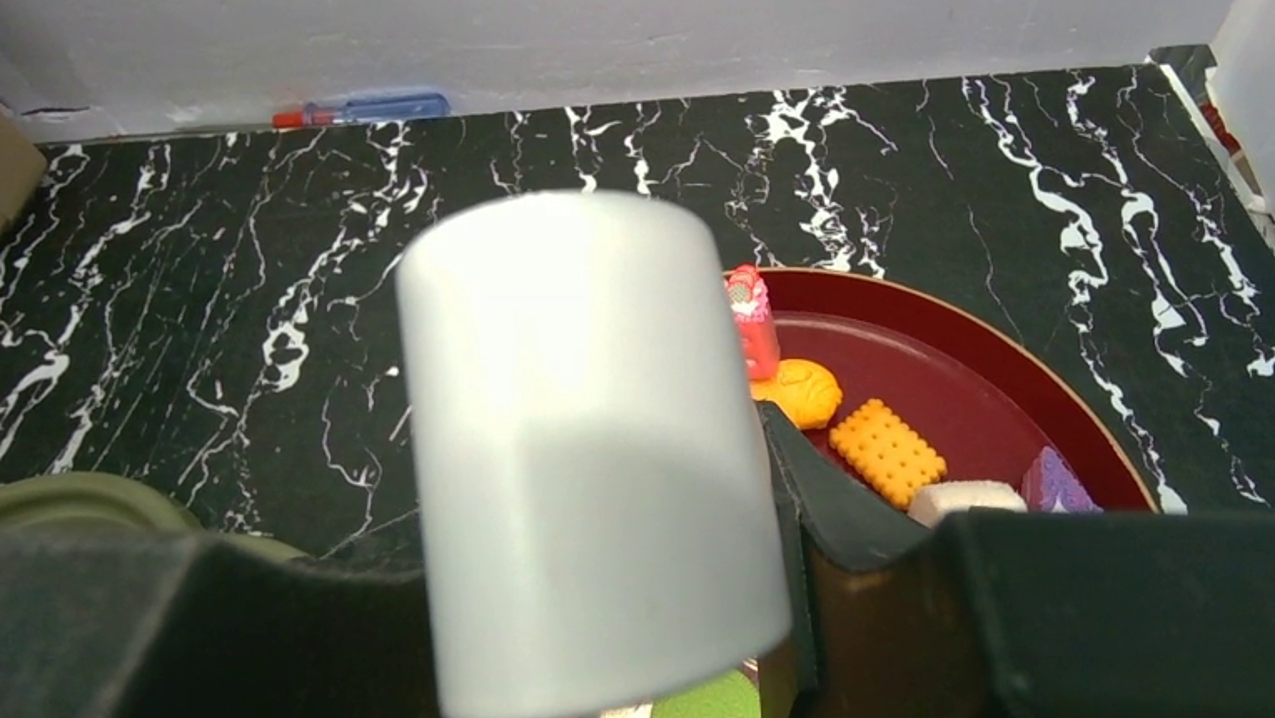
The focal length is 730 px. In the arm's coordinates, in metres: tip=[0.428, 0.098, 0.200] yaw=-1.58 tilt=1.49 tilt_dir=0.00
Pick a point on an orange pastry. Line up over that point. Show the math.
Orange pastry: pixel (803, 389)
Where the gripper would land: (717, 627)
Offset right in the picture ≈ 0.042 m
Offset up in the picture ≈ 0.097 m
Picture right, in the arm's axes = (cos(yaw), sin(yaw)) = (cos(-1.58), sin(-1.58)) = (-0.009, -1.000)
Picture up, in the arm's axes = (-sin(yaw), cos(yaw)) = (1.000, -0.009)
Move = offset right · picture right + offset up · picture up = 0.042 · (-0.009, -1.000) + 0.097 · (1.000, -0.009) = (0.097, -0.043) m
New position = tip + move = (0.428, 0.098) + (0.097, -0.043) = (0.525, 0.055) m
Distance to move = √(0.097² + (-0.043)²) = 0.106 m
Already lined up (within 0.02 m)? 0.106 ≥ 0.02, so no
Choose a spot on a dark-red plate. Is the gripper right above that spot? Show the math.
Dark-red plate: pixel (912, 354)
Where the gripper would land: (717, 627)
Offset right in the picture ≈ 0.100 m
Offset up in the picture ≈ 0.125 m
Picture right, in the arm's axes = (cos(yaw), sin(yaw)) = (cos(-1.58), sin(-1.58)) = (-0.009, -1.000)
Picture up, in the arm's axes = (-sin(yaw), cos(yaw)) = (1.000, -0.009)
Move = offset right · picture right + offset up · picture up = 0.100 · (-0.009, -1.000) + 0.125 · (1.000, -0.009) = (0.124, -0.101) m
New position = tip + move = (0.428, 0.098) + (0.124, -0.101) = (0.552, -0.003) m
Distance to move = √(0.124² + (-0.101)²) = 0.160 m
Lined up (within 0.02 m)? 0.160 ≥ 0.02, so no
